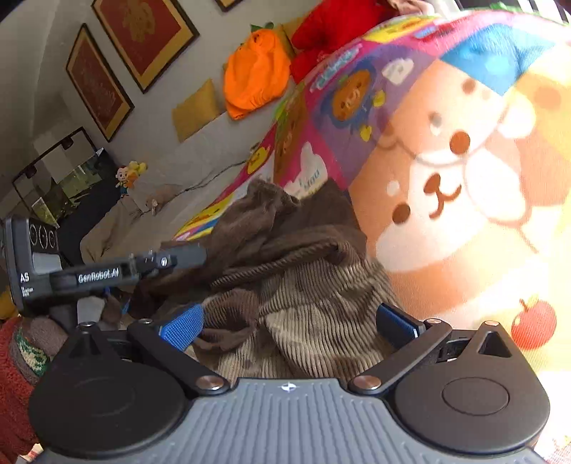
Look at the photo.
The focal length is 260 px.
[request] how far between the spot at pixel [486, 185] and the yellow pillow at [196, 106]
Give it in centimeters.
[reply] 154 cm.
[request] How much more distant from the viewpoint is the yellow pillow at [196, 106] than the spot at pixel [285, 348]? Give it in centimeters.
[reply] 116 cm.
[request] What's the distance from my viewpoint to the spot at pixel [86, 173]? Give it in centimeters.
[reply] 209 cm.
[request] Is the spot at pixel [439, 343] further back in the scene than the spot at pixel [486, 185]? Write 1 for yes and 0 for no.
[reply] 0
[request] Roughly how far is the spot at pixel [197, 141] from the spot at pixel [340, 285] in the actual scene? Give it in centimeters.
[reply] 141 cm.
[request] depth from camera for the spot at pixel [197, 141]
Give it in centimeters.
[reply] 135 cm.
